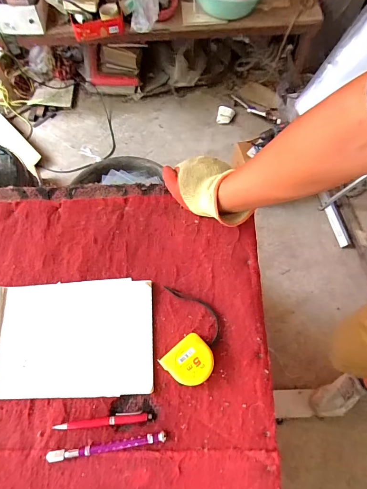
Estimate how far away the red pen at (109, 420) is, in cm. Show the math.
Edge pixels: (53, 426), (153, 416)
True span parallel to the image plane ~ 14.7 cm
Span in the image = sqrt((153 - 53)**2 + (426 - 416)**2) = 100 px
Focal length ~ 310 px
Depth = focal length * true span / span in the image = 310 * 14.7 / 100 = 45.6 cm
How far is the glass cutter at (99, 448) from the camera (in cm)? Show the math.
Edge pixels: (45, 458), (167, 436)
True span parallel to the image plane ~ 17.7 cm
Span in the image = sqrt((167 - 45)**2 + (458 - 436)**2) = 124 px
Depth = focal length * true span / span in the image = 310 * 17.7 / 124 = 44.2 cm
